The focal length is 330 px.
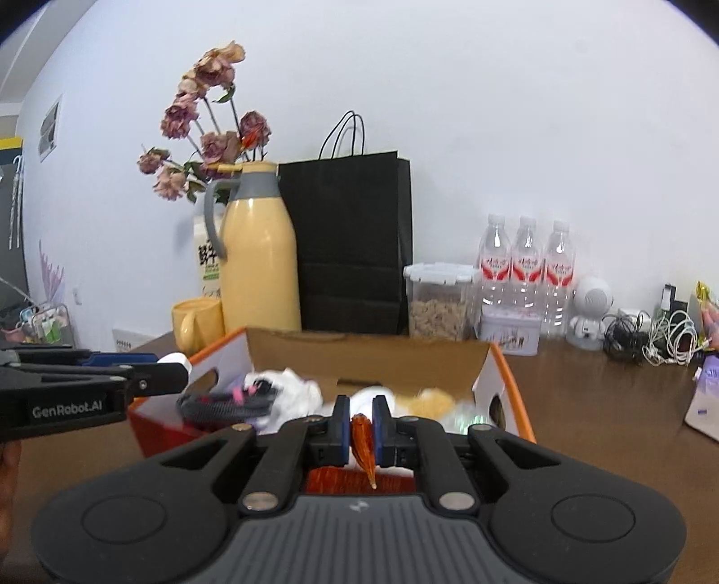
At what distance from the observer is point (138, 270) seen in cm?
98.2

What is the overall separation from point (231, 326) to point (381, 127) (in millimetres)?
492

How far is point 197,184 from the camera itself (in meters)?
0.60

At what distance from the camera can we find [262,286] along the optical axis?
522mm

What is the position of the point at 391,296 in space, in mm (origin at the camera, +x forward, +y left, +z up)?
(586, -53, 48)

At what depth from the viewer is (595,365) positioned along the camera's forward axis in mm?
462

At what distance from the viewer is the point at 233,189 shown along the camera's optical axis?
0.49m

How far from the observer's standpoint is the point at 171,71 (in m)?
0.71

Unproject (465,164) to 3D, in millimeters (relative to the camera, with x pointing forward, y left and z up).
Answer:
(575, -203, 310)

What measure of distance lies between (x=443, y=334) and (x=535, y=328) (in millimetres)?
159

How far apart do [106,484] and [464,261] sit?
663 millimetres

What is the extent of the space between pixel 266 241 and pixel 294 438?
470 mm

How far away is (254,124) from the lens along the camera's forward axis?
50.1cm

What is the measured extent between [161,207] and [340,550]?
1.10 m

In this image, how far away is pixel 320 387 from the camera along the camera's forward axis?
0.43m

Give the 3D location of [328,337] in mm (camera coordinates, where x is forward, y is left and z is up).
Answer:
(419, 41, -16)

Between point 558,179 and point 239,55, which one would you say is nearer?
point 239,55

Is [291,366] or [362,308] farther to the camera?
[362,308]

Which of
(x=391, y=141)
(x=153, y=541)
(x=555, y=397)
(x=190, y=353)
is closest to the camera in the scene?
(x=153, y=541)

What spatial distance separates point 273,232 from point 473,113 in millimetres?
449

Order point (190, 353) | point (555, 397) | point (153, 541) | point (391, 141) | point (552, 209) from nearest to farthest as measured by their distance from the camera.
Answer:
point (153, 541), point (555, 397), point (190, 353), point (552, 209), point (391, 141)

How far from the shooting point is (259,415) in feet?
0.86
